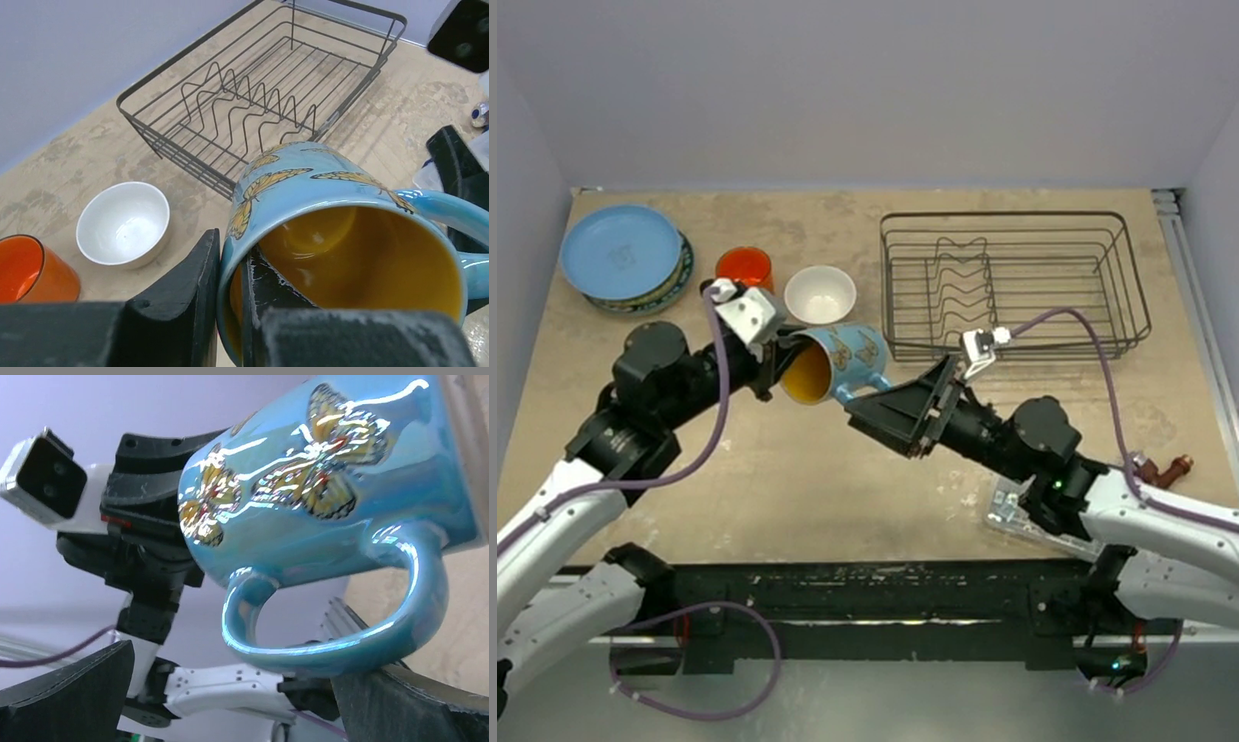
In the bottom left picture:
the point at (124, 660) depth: 12.7 centimeters
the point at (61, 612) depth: 70.7 centimeters
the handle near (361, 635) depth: 9.3 centimeters
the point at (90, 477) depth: 22.9 centimeters
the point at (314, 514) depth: 11.0 centimeters
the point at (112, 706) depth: 11.5 centimeters
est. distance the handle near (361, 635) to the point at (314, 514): 4.1 centimeters
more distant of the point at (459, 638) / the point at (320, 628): the point at (320, 628)
